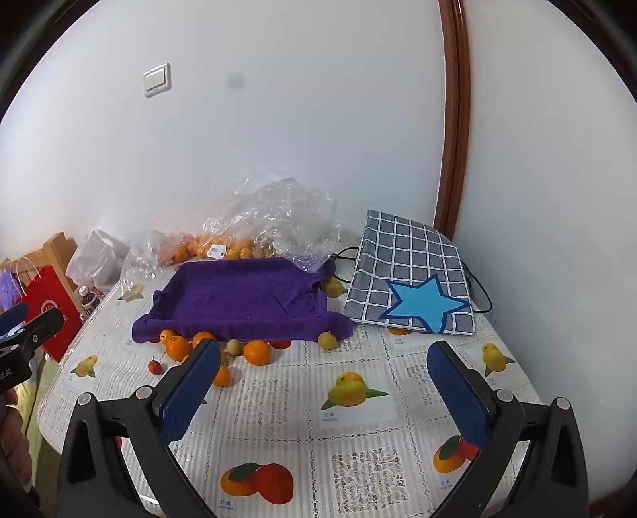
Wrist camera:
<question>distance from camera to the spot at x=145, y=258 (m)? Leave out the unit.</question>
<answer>0.525</answer>
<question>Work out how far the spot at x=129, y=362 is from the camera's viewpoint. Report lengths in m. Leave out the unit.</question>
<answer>0.312</answer>
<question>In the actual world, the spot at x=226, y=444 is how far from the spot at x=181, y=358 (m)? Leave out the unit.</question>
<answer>0.162</answer>
